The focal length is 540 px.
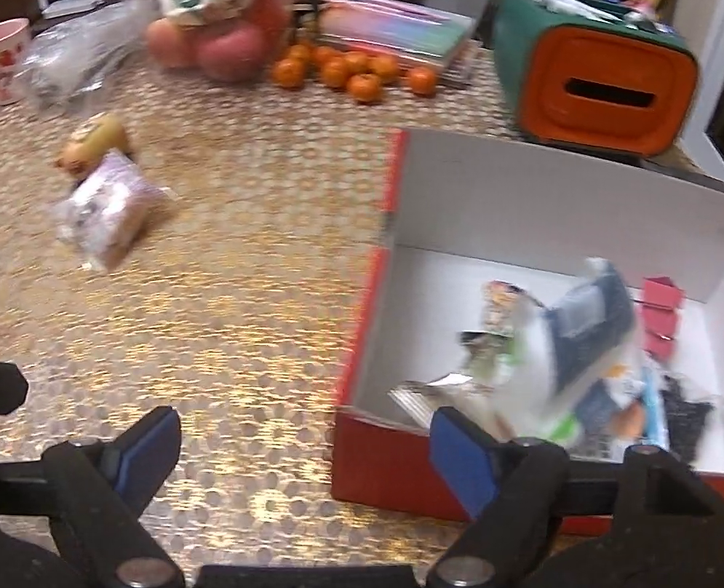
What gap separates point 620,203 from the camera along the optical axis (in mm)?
351

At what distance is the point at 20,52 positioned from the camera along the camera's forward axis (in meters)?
0.540

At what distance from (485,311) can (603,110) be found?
0.258 metres

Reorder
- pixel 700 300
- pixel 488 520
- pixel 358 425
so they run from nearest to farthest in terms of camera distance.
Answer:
pixel 488 520 < pixel 358 425 < pixel 700 300

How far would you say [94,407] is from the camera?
0.319m

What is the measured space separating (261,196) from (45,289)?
199mm

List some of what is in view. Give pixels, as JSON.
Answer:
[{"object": "red box", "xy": [378, 303]}]

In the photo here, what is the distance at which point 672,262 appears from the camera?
0.377 m

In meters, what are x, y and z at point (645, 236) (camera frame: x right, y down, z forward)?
(0.213, -0.042, 0.366)

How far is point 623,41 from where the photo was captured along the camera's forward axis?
1.359 feet

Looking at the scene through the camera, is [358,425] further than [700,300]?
No

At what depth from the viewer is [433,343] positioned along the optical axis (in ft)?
1.201

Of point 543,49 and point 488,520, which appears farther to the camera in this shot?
point 543,49

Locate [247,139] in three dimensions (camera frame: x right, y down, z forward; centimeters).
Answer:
(-11.2, -15.3, 51.4)

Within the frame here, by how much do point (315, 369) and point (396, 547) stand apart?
0.127 m

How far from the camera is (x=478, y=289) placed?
39.7 cm

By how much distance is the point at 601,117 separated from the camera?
1.574ft

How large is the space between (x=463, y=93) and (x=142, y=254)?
1.322 feet
